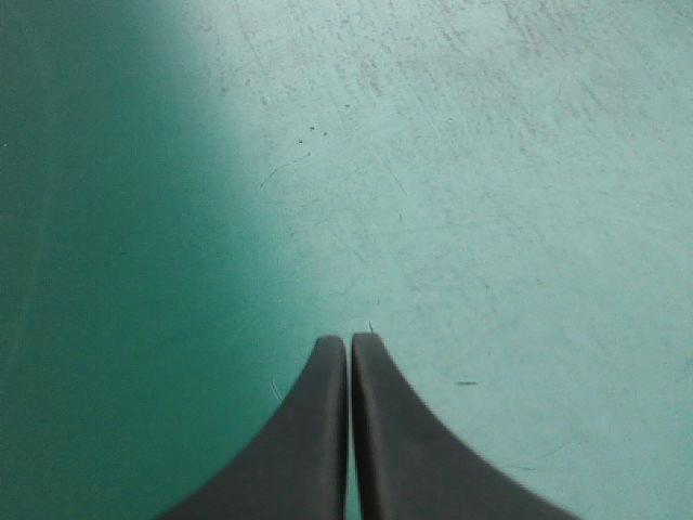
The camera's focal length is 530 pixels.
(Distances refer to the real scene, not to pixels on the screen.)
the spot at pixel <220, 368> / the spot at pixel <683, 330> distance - 22.2 centimeters.
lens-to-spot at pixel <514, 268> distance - 28.1 centimeters.
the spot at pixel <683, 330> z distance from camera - 25.4 centimeters.
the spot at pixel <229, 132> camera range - 36.2 centimeters.
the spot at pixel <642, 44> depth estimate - 37.2 centimeters.
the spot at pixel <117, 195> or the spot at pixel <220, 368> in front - The spot at pixel <220, 368>.
